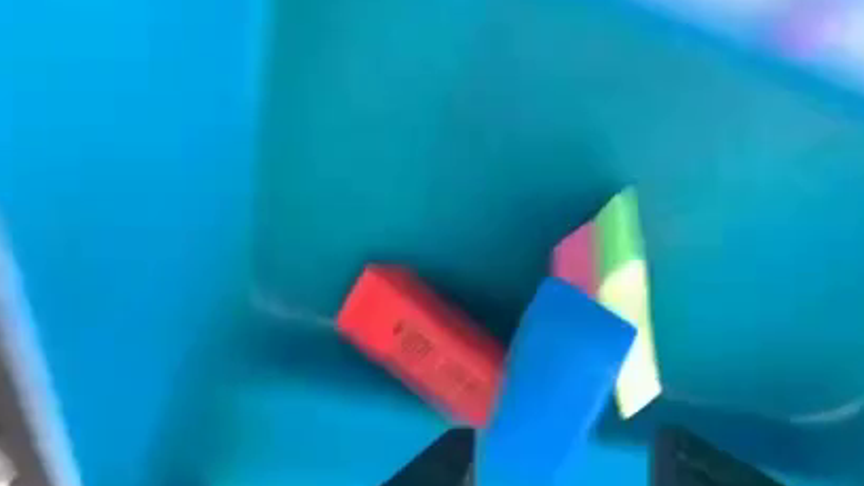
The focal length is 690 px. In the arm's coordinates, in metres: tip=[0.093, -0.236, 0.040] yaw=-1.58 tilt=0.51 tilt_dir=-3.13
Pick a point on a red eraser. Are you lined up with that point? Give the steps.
Red eraser: pixel (421, 341)
Spot straight below the gripper: (547, 355)
Offset right in the image ≈ -0.026 m
Offset up in the image ≈ -0.018 m (measured in the arm's xy plane; from this camera angle, the point appears above the landing spot)
Image right, in the arm's axes = (cos(yaw), sin(yaw)) = (cos(-1.58), sin(-1.58)) = (-0.009, -1.000)
Image up, in the arm's axes = (-sin(yaw), cos(yaw)) = (1.000, -0.009)
Move = offset right * image right + offset up * image up = -0.026 * (-0.009, -1.000) + (-0.018) * (1.000, -0.009) = (-0.018, 0.026) m
New position = tip + move = (0.093, -0.236) + (-0.018, 0.026) = (0.075, -0.210) m
Distance to move = sqrt((-0.018)^2 + 0.026^2) = 0.032 m
Lined up (within 0.02 m)? 0.032 >= 0.02, so no
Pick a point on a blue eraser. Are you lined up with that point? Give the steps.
Blue eraser: pixel (560, 379)
Spot straight below the gripper: (547, 355)
Offset right in the image ≈ 0.002 m
Offset up in the image ≈ -0.005 m
Image right, in the arm's axes = (cos(yaw), sin(yaw)) = (cos(-1.58), sin(-1.58)) = (-0.009, -1.000)
Image up, in the arm's axes = (-sin(yaw), cos(yaw)) = (1.000, -0.009)
Move = offset right * image right + offset up * image up = 0.002 * (-0.009, -1.000) + (-0.005) * (1.000, -0.009) = (-0.005, -0.002) m
New position = tip + move = (0.093, -0.236) + (-0.005, -0.002) = (0.088, -0.238) m
Distance to move = sqrt((-0.005)^2 + (-0.002)^2) = 0.005 m
Lined up (within 0.02 m)? 0.005 < 0.02, so yes
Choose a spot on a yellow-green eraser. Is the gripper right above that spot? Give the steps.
Yellow-green eraser: pixel (620, 292)
Spot straight below the gripper: (547, 355)
Offset right in the image ≈ 0.014 m
Offset up in the image ≈ 0.003 m
Image right, in the arm's axes = (cos(yaw), sin(yaw)) = (cos(-1.58), sin(-1.58)) = (-0.009, -1.000)
Image up, in the arm's axes = (-sin(yaw), cos(yaw)) = (1.000, -0.009)
Move = offset right * image right + offset up * image up = 0.014 * (-0.009, -1.000) + 0.003 * (1.000, -0.009) = (0.003, -0.014) m
New position = tip + move = (0.093, -0.236) + (0.003, -0.014) = (0.096, -0.250) m
Distance to move = sqrt(0.003^2 + (-0.014)^2) = 0.014 m
Lined up (within 0.02 m)? 0.014 < 0.02, so yes
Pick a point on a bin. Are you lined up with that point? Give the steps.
Bin: pixel (129, 273)
Spot straight below the gripper: (547, 355)
Offset right in the image ≈ -0.055 m
Offset up in the image ≈ 0.036 m
Image right, in the arm's axes = (cos(yaw), sin(yaw)) = (cos(-1.58), sin(-1.58)) = (-0.009, -1.000)
Image up, in the arm's axes = (-sin(yaw), cos(yaw)) = (1.000, -0.009)
Move = offset right * image right + offset up * image up = -0.055 * (-0.009, -1.000) + 0.036 * (1.000, -0.009) = (0.036, 0.055) m
New position = tip + move = (0.093, -0.236) + (0.036, 0.055) = (0.129, -0.181) m
Distance to move = sqrt(0.036^2 + 0.055^2) = 0.066 m
Lined up (within 0.02 m)? 0.066 >= 0.02, so no
